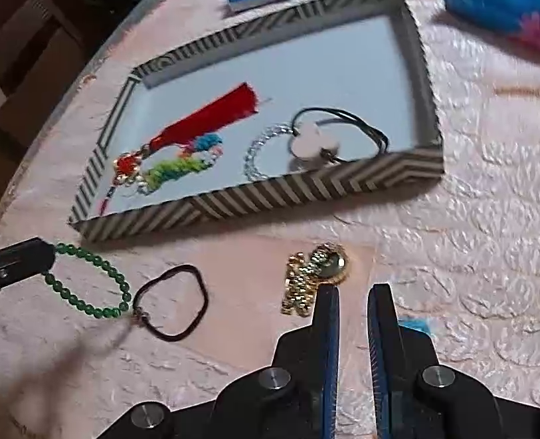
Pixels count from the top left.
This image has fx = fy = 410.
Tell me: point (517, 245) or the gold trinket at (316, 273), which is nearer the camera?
Point (517, 245)
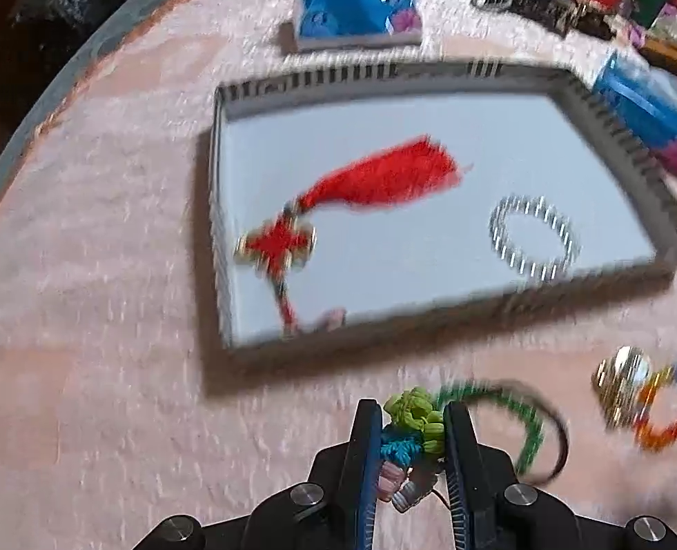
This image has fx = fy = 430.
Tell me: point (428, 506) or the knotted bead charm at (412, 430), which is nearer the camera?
The knotted bead charm at (412, 430)
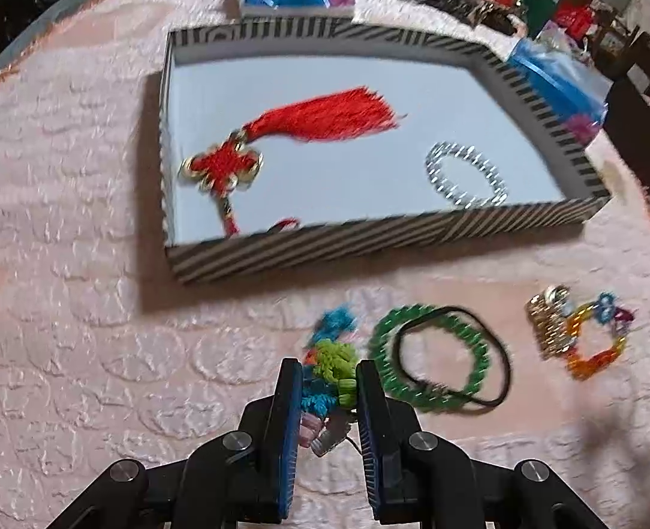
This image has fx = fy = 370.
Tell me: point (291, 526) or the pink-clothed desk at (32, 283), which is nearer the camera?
Point (291, 526)
